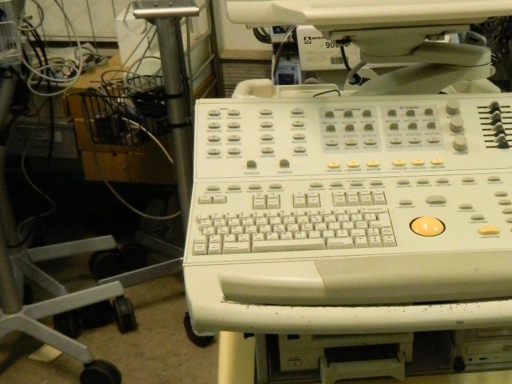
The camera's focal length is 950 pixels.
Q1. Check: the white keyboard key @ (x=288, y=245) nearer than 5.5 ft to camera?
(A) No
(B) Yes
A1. (B) Yes

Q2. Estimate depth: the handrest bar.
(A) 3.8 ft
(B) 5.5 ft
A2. (A) 3.8 ft

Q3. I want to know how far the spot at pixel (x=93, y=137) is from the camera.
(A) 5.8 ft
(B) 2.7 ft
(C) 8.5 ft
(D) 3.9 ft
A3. (C) 8.5 ft

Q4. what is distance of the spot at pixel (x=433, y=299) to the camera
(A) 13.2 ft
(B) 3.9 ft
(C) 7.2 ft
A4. (B) 3.9 ft

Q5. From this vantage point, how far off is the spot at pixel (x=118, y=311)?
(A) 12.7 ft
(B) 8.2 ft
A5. (B) 8.2 ft

